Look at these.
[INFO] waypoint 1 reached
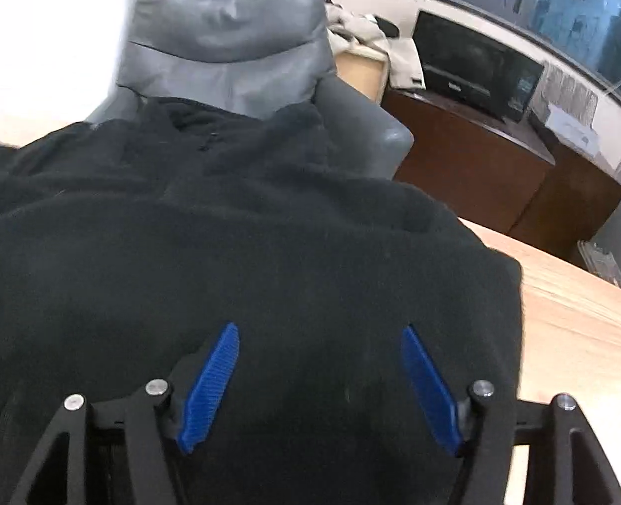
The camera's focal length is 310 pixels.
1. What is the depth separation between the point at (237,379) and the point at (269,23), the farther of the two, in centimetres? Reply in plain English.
By about 47.1 cm.
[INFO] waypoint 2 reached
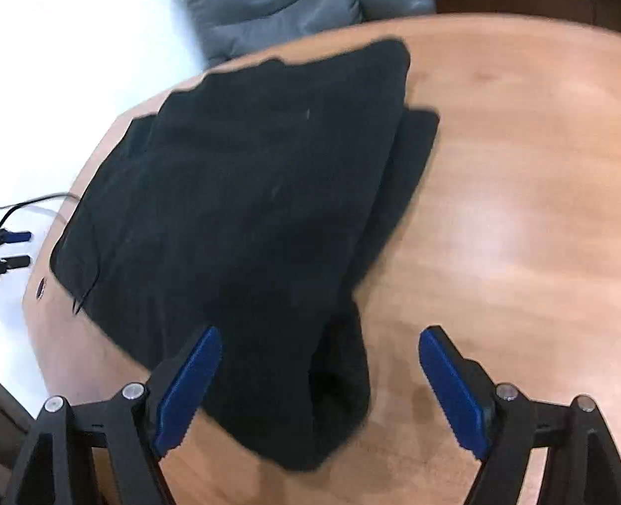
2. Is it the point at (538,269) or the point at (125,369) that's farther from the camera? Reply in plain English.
the point at (125,369)
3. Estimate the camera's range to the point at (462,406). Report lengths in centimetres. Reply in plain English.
Roughly 7.5 cm from the viewpoint.
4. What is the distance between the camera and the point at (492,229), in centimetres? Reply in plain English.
Its depth is about 17.4 cm.
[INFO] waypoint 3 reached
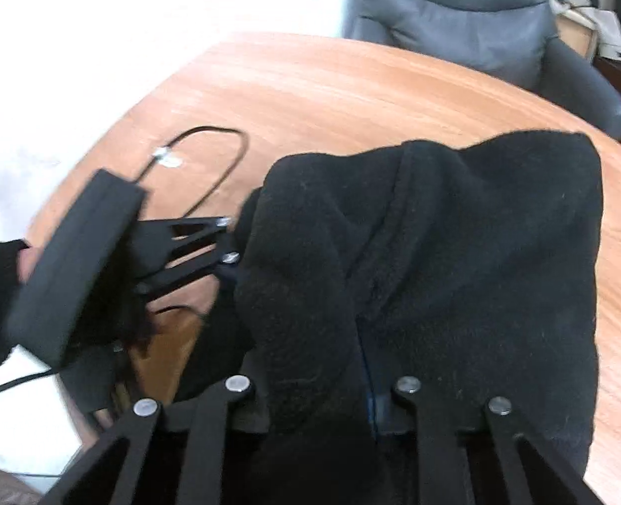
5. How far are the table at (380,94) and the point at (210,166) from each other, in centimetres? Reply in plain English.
Straight line: 22.9 cm.
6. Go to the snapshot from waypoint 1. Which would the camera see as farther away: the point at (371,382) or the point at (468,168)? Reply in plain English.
The more distant is the point at (468,168).
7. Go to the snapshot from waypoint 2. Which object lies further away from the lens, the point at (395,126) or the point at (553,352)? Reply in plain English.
The point at (395,126), by depth.
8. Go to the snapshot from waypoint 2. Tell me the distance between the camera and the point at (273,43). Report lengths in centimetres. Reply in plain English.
Its depth is about 85.5 cm.
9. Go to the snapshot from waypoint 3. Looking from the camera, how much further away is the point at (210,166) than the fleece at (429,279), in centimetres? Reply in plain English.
18.9 cm behind.
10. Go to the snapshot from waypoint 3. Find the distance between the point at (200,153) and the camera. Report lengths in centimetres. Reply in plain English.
Somewhere near 36.4 cm.
